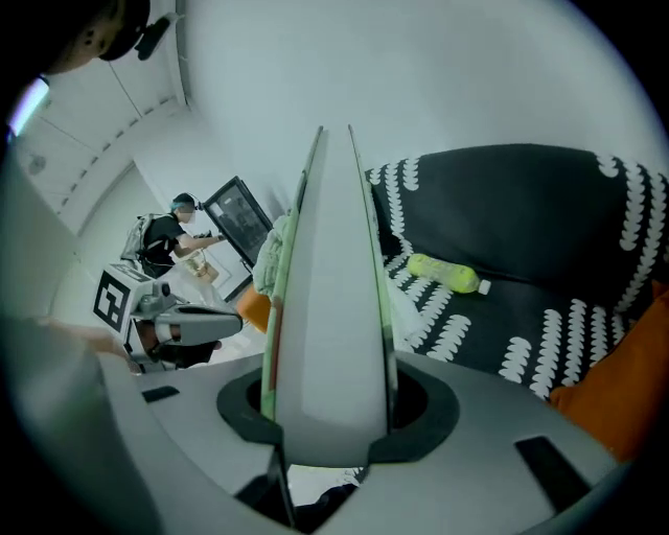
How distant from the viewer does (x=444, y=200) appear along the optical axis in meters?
0.332

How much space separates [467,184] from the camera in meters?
0.274

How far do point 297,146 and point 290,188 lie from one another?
418 millimetres

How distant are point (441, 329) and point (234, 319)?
1.205ft

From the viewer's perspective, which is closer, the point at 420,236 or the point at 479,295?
the point at 479,295

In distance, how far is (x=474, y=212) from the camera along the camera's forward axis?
286mm

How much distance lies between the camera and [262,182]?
53.35 inches

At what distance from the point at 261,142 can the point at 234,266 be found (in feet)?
5.793

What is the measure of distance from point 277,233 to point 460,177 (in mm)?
506

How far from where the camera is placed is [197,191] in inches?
63.64

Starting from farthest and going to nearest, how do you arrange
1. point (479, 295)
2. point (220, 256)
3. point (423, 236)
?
point (220, 256) → point (423, 236) → point (479, 295)

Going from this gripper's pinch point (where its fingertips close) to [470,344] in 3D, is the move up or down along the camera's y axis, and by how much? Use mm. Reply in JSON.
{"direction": "down", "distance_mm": 92}

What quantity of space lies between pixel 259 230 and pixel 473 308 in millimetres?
1370

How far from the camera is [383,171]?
0.448 m

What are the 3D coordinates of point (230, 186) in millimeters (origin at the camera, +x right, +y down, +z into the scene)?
(-808, -615, 991)

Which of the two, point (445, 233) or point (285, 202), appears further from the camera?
point (285, 202)

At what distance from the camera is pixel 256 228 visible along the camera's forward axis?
3.902 ft

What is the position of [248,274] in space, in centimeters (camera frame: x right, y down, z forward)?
(-134.2, 10.6, 221.0)

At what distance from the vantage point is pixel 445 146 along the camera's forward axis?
0.294m

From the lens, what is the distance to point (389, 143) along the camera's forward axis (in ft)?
1.308

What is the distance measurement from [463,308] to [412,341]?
0.138 meters

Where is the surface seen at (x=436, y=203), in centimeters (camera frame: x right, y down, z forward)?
(25.7, -16.6, 35.2)

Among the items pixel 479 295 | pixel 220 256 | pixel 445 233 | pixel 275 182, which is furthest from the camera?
pixel 220 256

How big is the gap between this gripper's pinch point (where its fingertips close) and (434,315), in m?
0.309

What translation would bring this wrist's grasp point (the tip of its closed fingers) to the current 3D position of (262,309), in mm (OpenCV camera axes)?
(-250, 95, 404)

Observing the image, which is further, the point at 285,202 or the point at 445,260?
the point at 285,202

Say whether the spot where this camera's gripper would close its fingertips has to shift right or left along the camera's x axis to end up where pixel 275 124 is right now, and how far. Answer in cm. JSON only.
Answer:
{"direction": "left", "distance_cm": 33.2}
